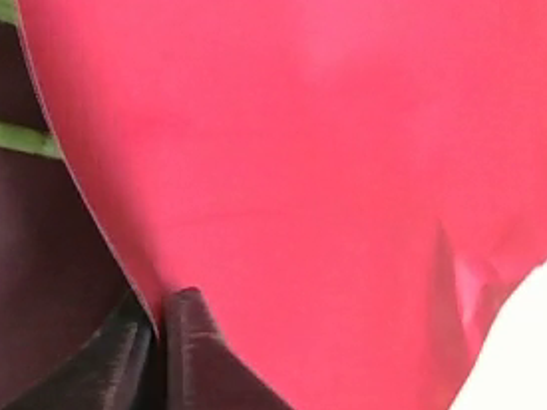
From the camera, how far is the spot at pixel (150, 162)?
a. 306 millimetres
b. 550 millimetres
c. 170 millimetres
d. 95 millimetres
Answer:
c
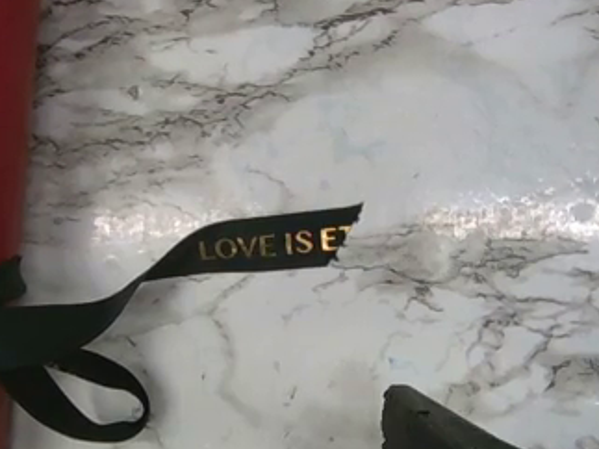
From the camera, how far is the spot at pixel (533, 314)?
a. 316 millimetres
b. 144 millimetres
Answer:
a
